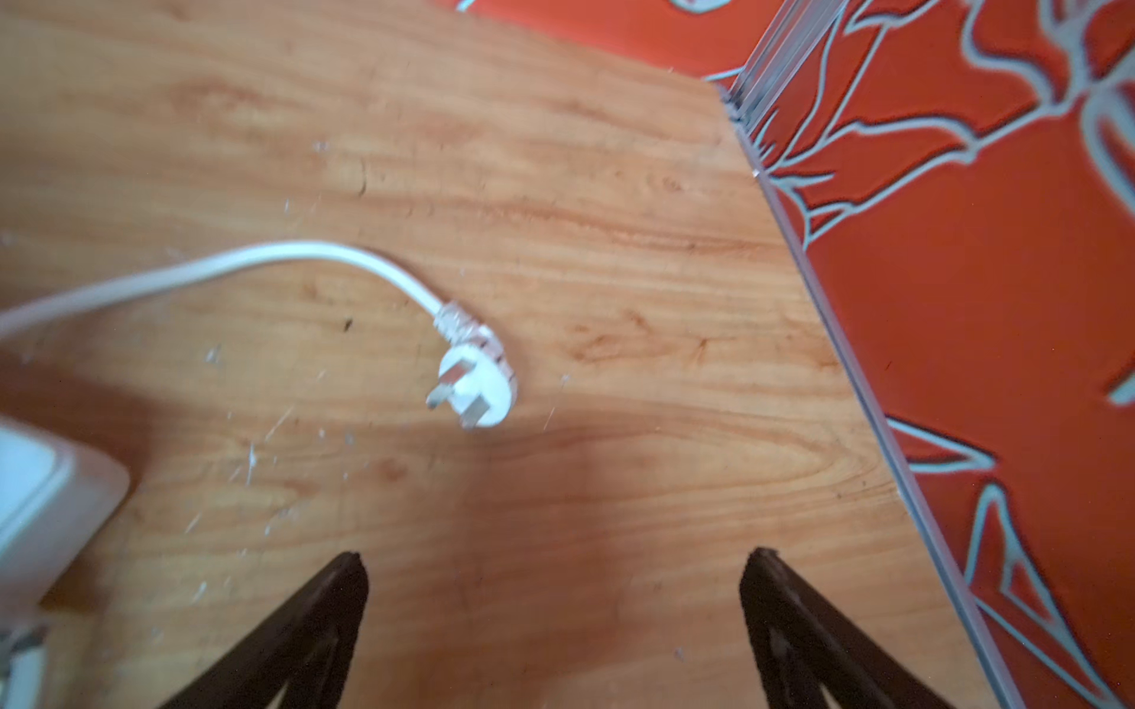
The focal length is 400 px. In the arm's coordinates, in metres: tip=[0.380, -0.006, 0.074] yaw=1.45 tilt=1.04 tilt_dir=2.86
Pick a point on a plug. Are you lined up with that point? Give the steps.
Plug: pixel (474, 373)
Going straight down, the gripper lands at: (506, 582)
Gap right in the image ~ -0.020 m
Gap up in the image ~ 0.065 m
Image right, in the arm's axes = (cos(yaw), sin(yaw)) = (cos(1.45), sin(1.45)) = (0.121, 0.993)
Image up, in the arm's axes = (-sin(yaw), cos(yaw)) = (-0.993, 0.121)
Move = gap right * image right + gap up * image up = -0.020 * (0.121, 0.993) + 0.065 * (-0.993, 0.121) = (-0.067, -0.012) m
Goal = tip + move = (0.380, -0.006) + (-0.067, -0.012) = (0.313, -0.018) m
Distance to move = sqrt((-0.067)**2 + (-0.012)**2) = 0.068 m
Lined up (within 0.02 m)? 0.068 >= 0.02, so no
